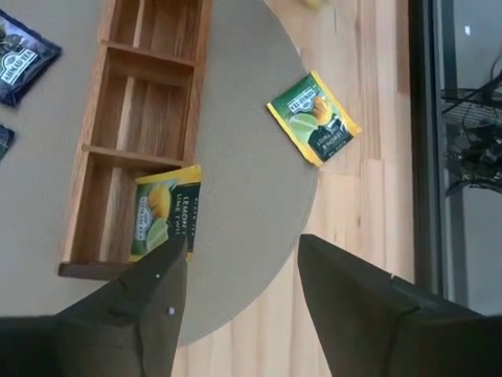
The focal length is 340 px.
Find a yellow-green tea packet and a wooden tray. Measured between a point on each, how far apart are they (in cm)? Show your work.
Yellow-green tea packet: at (167, 192), depth ≈ 23.3 cm
Wooden tray: at (137, 141), depth ≈ 27.5 cm
Offset in the image plane ≈ 5.1 cm
Depth offset = 27.5 - 23.3 = 4.2 cm
Straight-line distance = √(offset in the image plane² + depth offset²) = √(5.1² + 4.2²) = 6.6 cm
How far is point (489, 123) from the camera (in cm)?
100.7
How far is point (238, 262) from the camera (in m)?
0.290
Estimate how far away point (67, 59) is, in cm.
27.6
